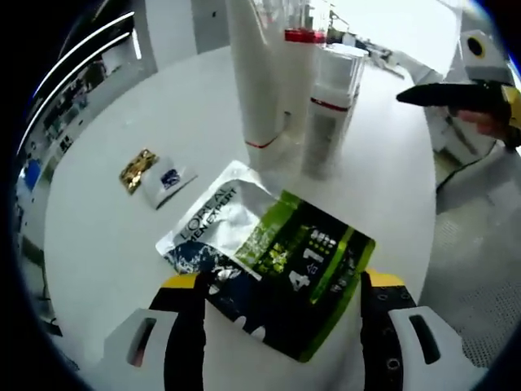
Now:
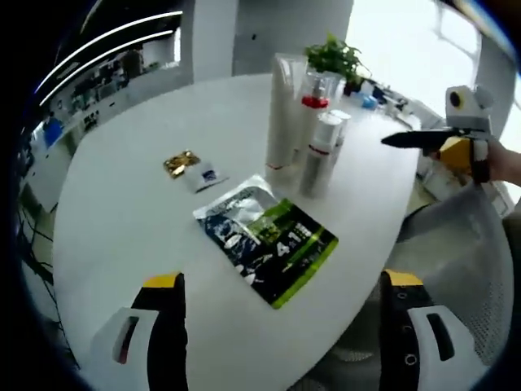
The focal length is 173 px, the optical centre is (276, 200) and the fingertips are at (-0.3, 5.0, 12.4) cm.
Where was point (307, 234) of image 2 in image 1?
[330, 245]
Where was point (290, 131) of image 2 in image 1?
[273, 85]
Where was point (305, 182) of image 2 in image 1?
[311, 158]
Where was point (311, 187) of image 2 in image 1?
[321, 165]
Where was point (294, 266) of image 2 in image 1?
[321, 301]
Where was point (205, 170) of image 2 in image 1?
[165, 171]
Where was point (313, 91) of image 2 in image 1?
[299, 21]
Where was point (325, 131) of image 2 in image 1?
[338, 72]
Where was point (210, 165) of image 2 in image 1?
[171, 162]
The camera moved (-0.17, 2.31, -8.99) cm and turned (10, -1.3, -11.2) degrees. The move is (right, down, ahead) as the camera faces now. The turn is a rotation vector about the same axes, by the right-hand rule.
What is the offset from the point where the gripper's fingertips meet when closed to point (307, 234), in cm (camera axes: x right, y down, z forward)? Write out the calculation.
Match in image 1: (330, 245)
Lens distortion: small
Corrected for the turn = (330, 245) rotated by (-10, 1.3, 11.2) degrees = (325, 291)
Parallax in y = 291 - 234 = 57 px
Pixels from centre = 291 - 200 = 91 px
Depth = (focal length * move down - pixels from centre * move ahead) / parallax = (173 * 2.31 - 91 * (-8.99)) / 57 = (399.63 - (-818.09)) / 57 = 1217.72 / 57 = 21.4 cm
Right of the camera = (x - centre x) * depth / focal length = (307 - 276) * 21.4 / 173 = 3.8 cm
Down from the camera = (y - centre y) * depth / focal length = (234 - 200) * 21.4 / 173 = 4.2 cm
From the fingertips = (right, down, depth) - fingertips = (3.8, 4.2, 21.4) - (-0.3, 5.0, 12.4) = (4.1, -0.8, 9.0) cm
Between the fingers? no
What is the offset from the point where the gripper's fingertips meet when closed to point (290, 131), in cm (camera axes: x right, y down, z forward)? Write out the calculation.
Match in image 1: (273, 85)
Lens distortion: too large to triangulate
Depth ~ 20.5 cm
Right of the camera ~ 1.7 cm
Down from the camera ~ -8.7 cm
From the fingertips = (right, down, depth) - fingertips = (1.7, -8.7, 20.5) - (-0.3, 5.0, 12.4) = (2.0, -13.7, 8.1) cm
Between the fingers? no
